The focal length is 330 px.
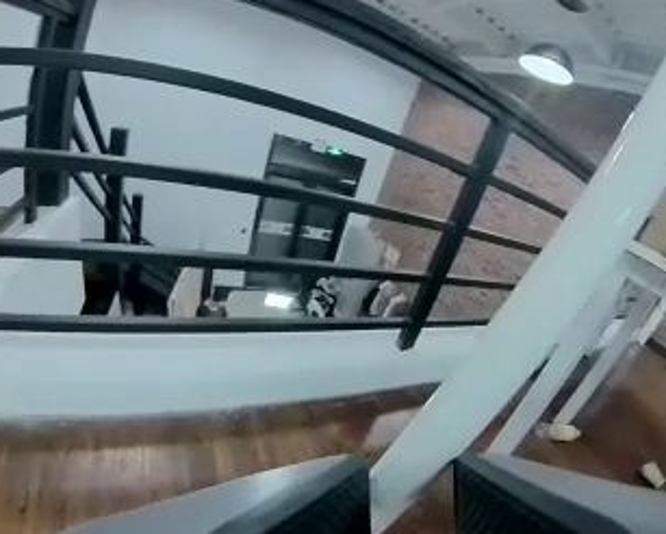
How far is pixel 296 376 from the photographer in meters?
0.936

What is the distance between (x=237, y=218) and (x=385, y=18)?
5.833 meters

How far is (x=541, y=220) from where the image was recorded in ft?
12.043

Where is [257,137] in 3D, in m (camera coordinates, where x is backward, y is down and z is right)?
(-5.617, -2.217, -1.341)

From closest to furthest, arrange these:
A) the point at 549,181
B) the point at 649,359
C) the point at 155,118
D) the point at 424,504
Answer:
the point at 424,504, the point at 649,359, the point at 549,181, the point at 155,118

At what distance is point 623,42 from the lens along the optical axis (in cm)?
261.2

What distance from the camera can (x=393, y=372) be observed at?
1089 millimetres

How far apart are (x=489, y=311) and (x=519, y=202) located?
158.5 centimetres

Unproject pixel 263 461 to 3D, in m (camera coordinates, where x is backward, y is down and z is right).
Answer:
(-0.736, 0.472, -0.188)

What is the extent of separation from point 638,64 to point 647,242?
14.282ft

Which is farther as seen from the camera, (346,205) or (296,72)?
(296,72)

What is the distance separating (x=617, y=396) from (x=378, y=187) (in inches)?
251.03

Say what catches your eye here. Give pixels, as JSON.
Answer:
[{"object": "slanting white pole", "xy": [575, 261]}]

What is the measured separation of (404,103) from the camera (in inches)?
245.08

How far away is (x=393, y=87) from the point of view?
5.977 metres

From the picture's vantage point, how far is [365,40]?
0.622 metres

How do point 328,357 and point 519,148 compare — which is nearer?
point 328,357

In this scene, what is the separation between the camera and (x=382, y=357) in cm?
108.7
